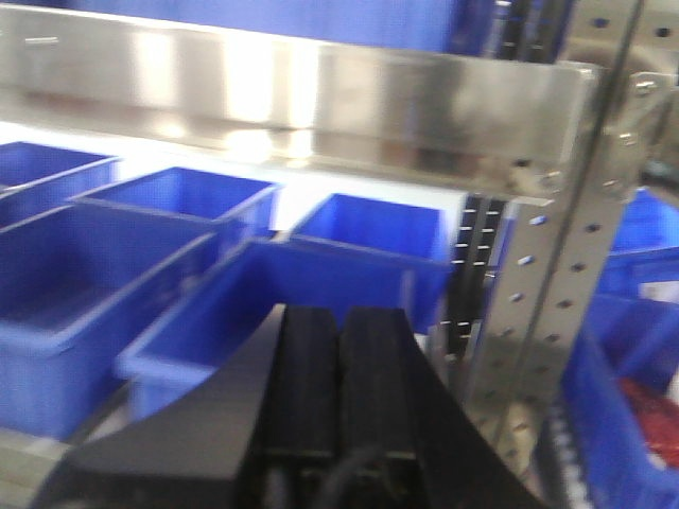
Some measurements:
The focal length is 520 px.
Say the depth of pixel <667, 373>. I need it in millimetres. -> It's roughly 1074 mm from the lens.
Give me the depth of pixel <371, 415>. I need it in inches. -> It's about 3.3 in away.
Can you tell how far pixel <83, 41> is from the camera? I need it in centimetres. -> It's 43.0 cm away.
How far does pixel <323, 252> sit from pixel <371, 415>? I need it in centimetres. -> Estimated: 98.1 cm.
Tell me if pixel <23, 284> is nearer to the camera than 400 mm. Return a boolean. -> False
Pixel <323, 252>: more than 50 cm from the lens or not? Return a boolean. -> True
